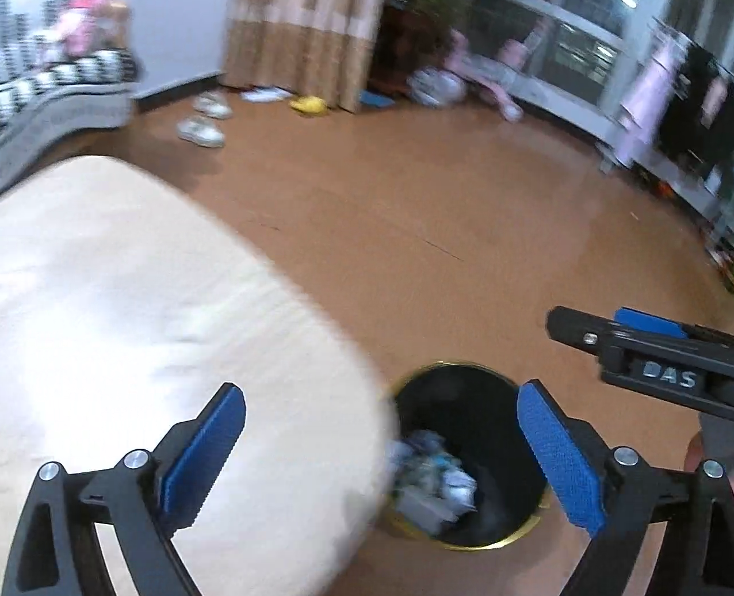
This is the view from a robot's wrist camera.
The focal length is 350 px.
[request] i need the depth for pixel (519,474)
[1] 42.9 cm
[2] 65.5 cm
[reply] 1
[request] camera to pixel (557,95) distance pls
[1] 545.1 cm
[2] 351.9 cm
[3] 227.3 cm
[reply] 3
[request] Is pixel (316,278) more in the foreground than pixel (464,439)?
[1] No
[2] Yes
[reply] 1
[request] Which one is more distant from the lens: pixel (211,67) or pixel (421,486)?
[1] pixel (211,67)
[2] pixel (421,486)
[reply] 1
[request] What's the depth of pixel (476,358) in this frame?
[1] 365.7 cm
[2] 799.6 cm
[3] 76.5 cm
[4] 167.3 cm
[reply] 3
